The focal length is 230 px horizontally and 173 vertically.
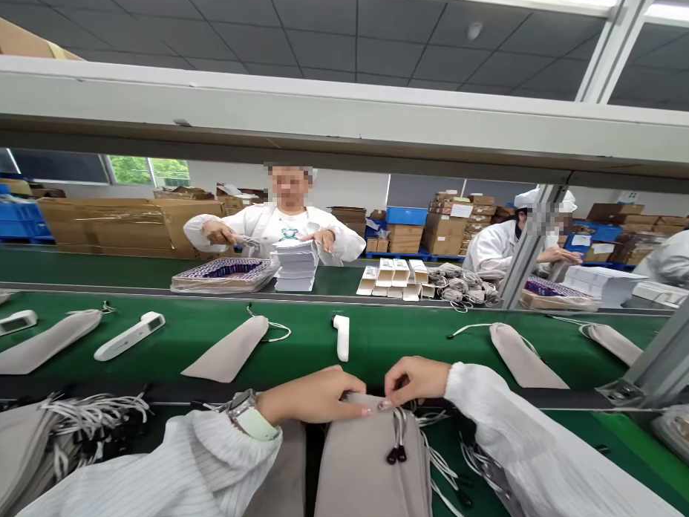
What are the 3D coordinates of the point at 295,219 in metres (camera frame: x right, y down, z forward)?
(-0.215, -0.234, 1.066)

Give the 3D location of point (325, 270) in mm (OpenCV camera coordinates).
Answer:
(-83, 75, 1107)

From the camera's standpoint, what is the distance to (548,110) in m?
0.207

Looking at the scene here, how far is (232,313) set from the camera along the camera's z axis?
62.4 cm

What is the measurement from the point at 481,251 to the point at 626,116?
0.881 metres

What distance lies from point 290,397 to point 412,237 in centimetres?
336.5

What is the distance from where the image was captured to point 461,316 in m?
0.620

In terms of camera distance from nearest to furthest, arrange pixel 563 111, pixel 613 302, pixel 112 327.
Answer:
pixel 563 111 < pixel 112 327 < pixel 613 302

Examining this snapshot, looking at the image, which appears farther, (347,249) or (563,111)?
(347,249)

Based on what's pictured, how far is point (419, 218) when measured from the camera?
3301mm

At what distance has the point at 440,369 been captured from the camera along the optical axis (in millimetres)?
276

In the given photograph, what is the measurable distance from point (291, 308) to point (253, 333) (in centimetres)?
16.5

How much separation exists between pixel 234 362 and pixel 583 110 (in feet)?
2.102

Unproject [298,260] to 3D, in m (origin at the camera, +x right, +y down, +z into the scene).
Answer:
(-0.133, 0.008, 0.701)

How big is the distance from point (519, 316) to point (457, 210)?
9.682ft

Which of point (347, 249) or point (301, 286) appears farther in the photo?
point (347, 249)

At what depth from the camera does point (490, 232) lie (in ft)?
3.332

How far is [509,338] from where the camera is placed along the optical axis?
0.466m

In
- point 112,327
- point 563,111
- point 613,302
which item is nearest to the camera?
point 563,111

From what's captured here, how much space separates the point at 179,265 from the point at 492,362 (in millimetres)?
1355

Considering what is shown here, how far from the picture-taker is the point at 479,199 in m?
3.109

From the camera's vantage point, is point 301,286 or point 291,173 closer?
point 301,286

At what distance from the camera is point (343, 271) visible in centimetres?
107.7
